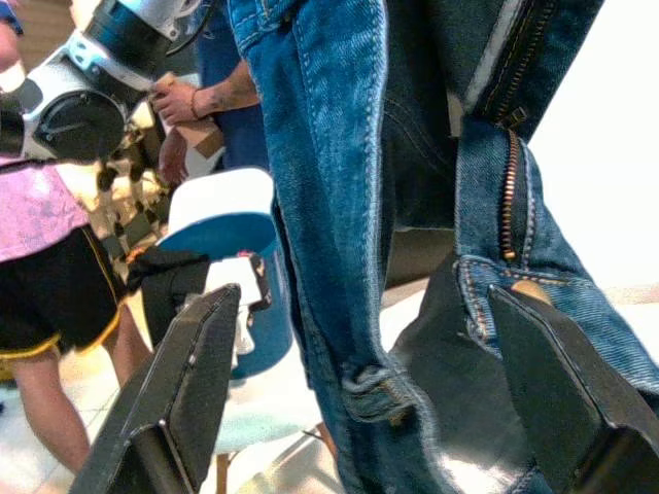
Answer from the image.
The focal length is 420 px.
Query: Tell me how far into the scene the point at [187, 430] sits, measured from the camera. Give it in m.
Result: 0.073
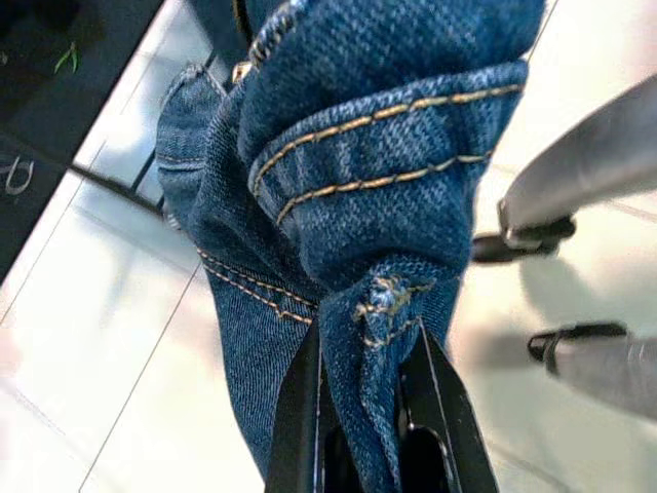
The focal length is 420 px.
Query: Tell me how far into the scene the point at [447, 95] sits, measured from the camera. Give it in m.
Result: 0.062
